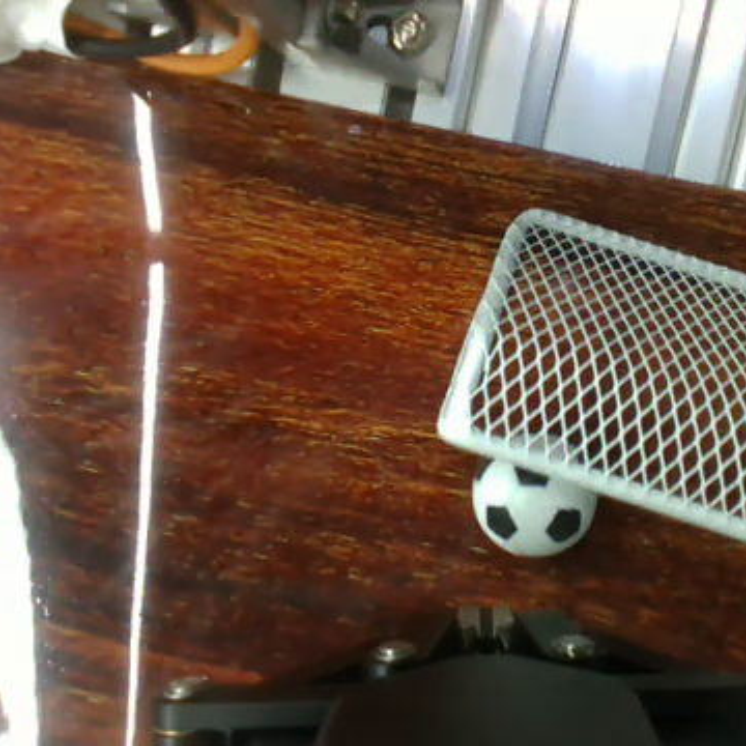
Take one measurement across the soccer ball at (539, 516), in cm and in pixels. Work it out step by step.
True span ≈ 3.3 cm
Endpoints: (473, 496), (586, 531)
Span in the image = √((586 - 473)² + (531 - 496)²) = 118 px
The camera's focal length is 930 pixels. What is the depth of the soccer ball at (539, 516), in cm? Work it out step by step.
Depth = focal length · true span / span in the image = 930 · 3.3 / 118 = 26.0 cm
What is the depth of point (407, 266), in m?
0.281
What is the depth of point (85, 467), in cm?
29.0
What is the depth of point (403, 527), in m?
0.290
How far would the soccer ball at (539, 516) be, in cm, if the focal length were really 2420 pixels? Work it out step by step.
Depth = focal length · true span / span in the image = 2420 · 3.3 / 118 = 67.7 cm
